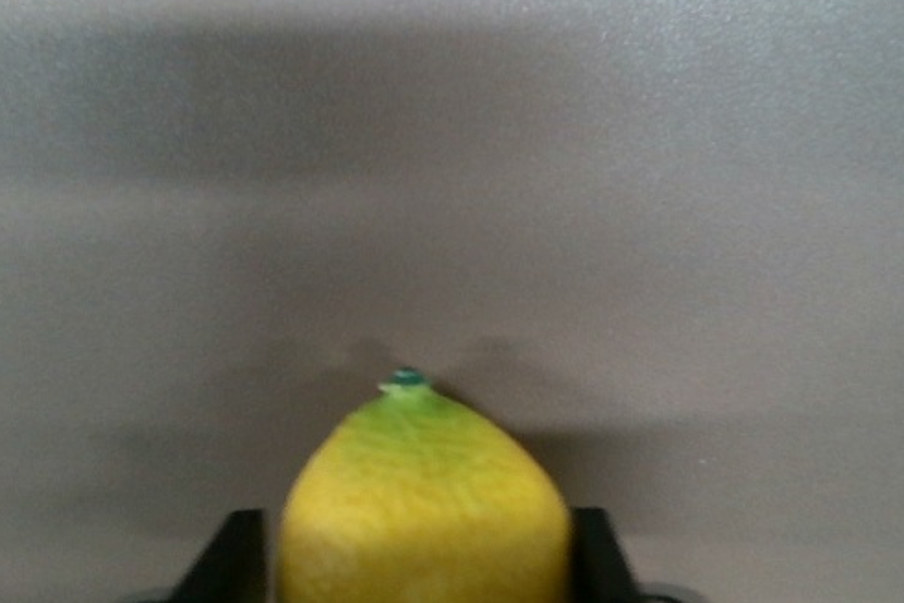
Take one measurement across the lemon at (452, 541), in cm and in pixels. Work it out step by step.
True span ≈ 5.4 cm
Edge pixels: (279, 541), (569, 541)
Span in pixels = 569 − 279 = 290 px
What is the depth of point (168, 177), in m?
0.15
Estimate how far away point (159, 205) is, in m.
0.15
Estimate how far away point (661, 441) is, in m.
0.17
